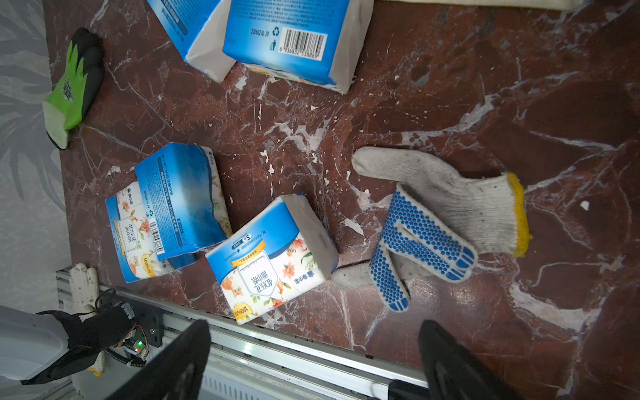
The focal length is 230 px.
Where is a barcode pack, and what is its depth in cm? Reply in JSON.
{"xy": [167, 213], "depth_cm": 29.2}
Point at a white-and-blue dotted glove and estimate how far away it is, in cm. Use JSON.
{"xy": [416, 236], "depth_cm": 22.3}
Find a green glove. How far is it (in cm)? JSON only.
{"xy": [67, 103], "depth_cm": 47.0}
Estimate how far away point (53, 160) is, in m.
0.582
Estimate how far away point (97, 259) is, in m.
0.508
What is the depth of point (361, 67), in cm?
25.5
